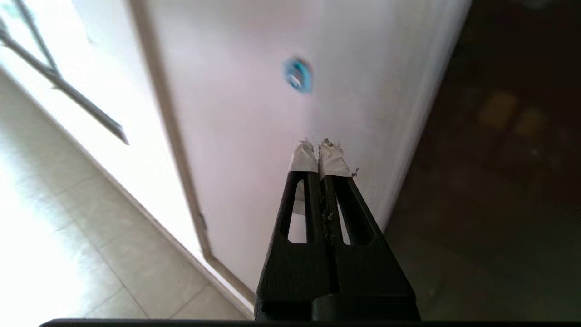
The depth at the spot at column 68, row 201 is 1.82 meters.
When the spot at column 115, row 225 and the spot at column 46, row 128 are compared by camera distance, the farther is the spot at column 46, row 128.
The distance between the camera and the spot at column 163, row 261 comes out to 1.51 meters.
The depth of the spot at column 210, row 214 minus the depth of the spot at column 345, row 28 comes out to 0.71 meters.
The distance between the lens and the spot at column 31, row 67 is 2.06 meters.
